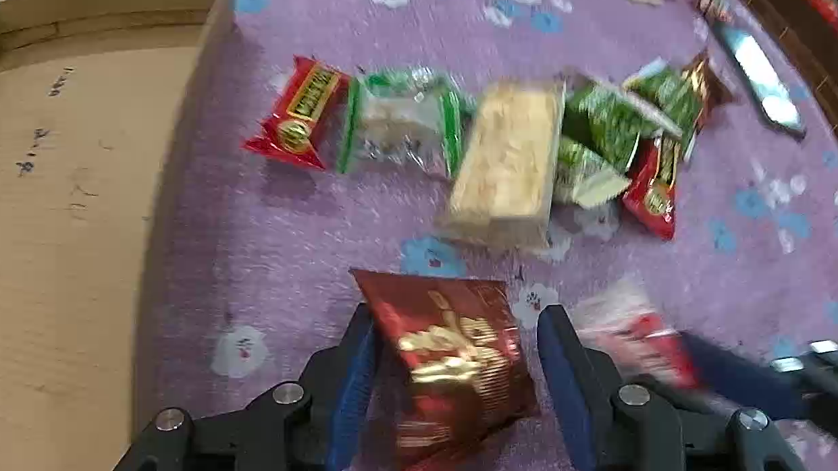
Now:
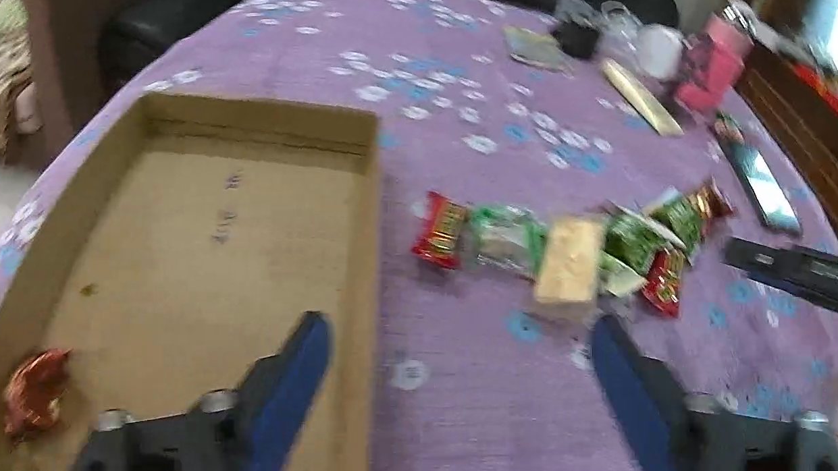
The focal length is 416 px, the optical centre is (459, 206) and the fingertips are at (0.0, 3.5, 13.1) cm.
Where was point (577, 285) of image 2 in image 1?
[520, 190]
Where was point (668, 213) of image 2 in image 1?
[653, 88]
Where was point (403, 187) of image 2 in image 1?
[265, 59]
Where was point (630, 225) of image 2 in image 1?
[603, 98]
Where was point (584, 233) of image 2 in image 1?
[532, 107]
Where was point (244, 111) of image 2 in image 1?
out of view
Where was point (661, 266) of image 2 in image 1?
[647, 161]
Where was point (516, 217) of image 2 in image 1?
[424, 84]
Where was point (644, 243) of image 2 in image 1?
[623, 127]
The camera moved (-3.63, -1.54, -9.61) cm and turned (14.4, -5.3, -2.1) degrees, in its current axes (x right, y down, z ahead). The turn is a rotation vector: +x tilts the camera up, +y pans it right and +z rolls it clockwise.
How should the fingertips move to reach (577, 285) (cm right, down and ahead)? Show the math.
Same point in image 1: (520, 190)
Lens distortion: too large to triangulate
Depth by eye ≈ 24.1 cm
Right of the camera ≈ 7.1 cm
Down from the camera ≈ 4.8 cm
From the fingertips = (right, down, depth) − fingertips = (7.1, 4.8, 24.1) − (0.0, 3.5, 13.1) = (7.1, 1.3, 11.0) cm
Is that point where the fingertips would close? no
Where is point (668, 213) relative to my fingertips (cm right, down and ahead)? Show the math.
Same point in image 1: (653, 88)
Lens distortion: too large to triangulate
Depth by eye ≈ 30.8 cm
Right of the camera ≈ 17.0 cm
Down from the camera ≈ 0.6 cm
From the fingertips = (right, down, depth) − fingertips = (17.0, 0.6, 30.8) − (0.0, 3.5, 13.1) = (17.0, -2.9, 17.7) cm
Is that point where the fingertips would close? no
